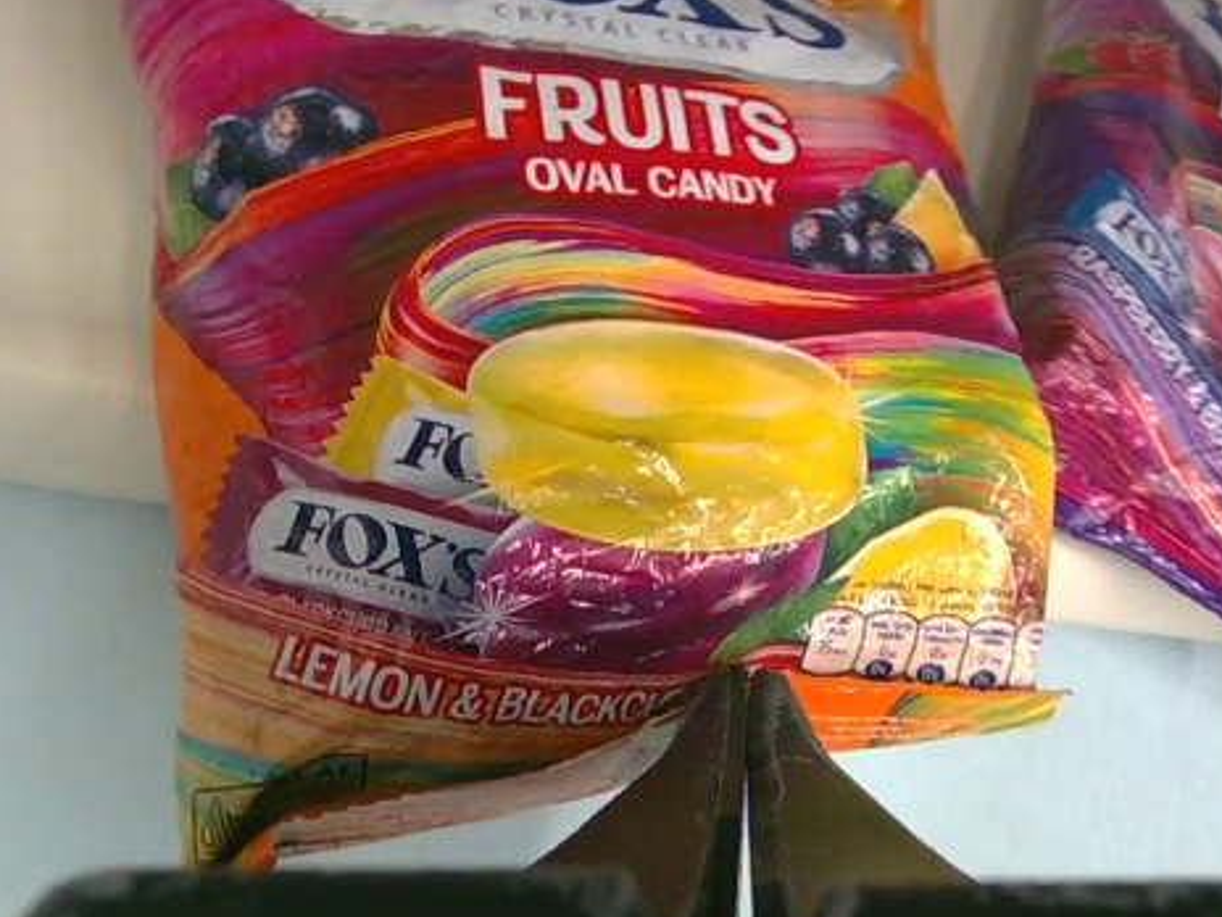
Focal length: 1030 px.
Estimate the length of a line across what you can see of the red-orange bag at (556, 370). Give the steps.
Physical size ≈ 11.9 cm
Opposite edges: (160, 401), (1016, 336)
Size in pixels = √((1016 − 160)² + (401 − 336)²) = 858 px
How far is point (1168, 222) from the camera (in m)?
0.200
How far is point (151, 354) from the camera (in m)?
0.139
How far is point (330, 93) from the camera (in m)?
0.130
